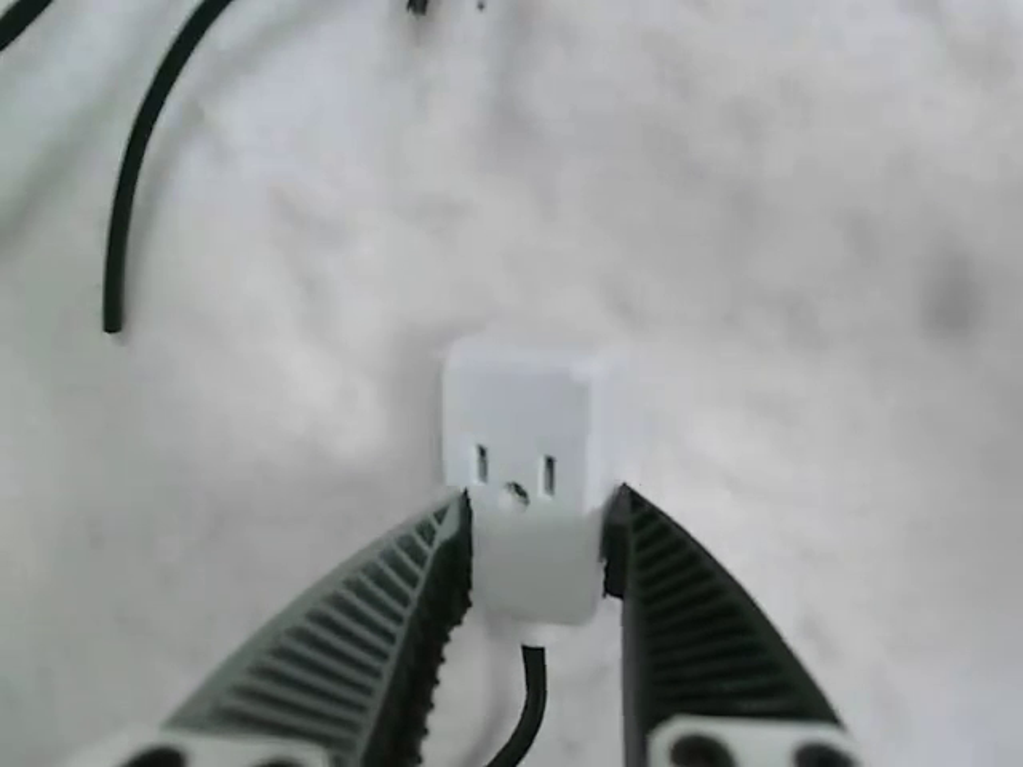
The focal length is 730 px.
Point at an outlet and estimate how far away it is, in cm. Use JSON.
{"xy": [534, 400], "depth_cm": 11.1}
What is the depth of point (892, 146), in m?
0.11
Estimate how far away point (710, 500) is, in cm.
13.1
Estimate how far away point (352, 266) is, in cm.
12.0
